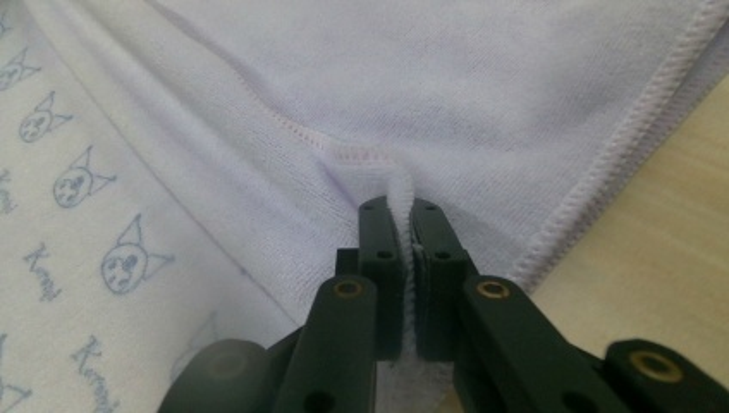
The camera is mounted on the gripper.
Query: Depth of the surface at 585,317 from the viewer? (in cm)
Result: 9.6 cm
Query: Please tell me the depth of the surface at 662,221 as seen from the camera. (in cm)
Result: 11.6 cm
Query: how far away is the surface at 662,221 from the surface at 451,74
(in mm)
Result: 81 mm
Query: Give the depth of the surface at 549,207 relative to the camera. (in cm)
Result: 9.3 cm
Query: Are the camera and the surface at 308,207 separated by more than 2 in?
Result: yes
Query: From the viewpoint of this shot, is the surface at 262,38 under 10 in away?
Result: yes
